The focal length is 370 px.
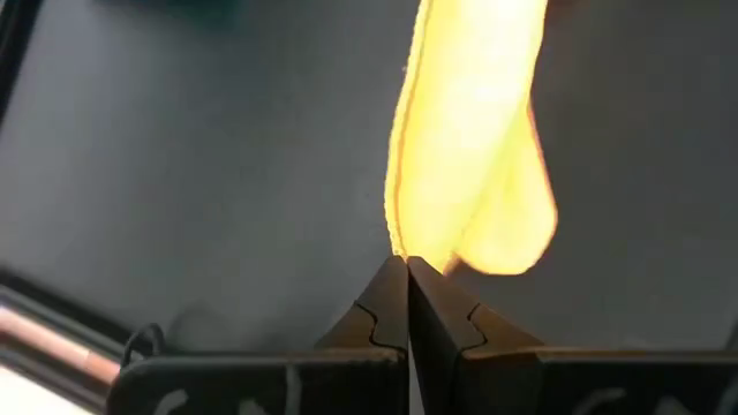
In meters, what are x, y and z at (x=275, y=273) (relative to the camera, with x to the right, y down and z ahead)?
(-0.088, 0.057, 0.338)

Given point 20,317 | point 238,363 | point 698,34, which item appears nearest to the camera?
point 238,363

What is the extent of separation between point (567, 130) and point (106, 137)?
0.433m

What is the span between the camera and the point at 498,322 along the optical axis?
0.068 meters

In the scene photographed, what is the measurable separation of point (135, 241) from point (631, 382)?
0.415m

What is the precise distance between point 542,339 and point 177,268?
0.331 meters

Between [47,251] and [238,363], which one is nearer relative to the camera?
[238,363]

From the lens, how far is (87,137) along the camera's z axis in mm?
376

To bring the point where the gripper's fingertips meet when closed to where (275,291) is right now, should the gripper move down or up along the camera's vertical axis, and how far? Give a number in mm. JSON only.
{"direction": "down", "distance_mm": 53}

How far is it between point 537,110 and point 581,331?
0.597 ft

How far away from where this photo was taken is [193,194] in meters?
0.355

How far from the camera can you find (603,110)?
299 mm

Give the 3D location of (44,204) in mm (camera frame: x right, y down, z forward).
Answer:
(-337, -7, 380)

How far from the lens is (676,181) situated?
28.7 cm

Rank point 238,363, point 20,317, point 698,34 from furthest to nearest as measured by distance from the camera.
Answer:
1. point 20,317
2. point 698,34
3. point 238,363

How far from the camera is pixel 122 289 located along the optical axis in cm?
36.2

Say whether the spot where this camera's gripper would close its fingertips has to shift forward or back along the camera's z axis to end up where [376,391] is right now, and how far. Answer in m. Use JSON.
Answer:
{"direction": "back", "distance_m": 0.073}

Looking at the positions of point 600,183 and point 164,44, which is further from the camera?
point 164,44

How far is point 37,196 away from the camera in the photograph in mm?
382

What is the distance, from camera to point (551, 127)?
12.00 inches

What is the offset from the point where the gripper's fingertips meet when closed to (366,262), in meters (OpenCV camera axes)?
(-0.015, 0.025, 0.215)

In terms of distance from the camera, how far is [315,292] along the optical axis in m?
0.331

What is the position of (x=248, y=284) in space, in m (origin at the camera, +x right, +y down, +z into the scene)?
(-0.113, 0.067, 0.341)

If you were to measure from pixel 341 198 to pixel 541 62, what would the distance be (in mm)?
203

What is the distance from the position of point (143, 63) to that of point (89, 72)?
2.47 inches

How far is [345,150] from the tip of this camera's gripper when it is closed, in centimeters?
23.7

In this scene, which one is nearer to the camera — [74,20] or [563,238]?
[563,238]
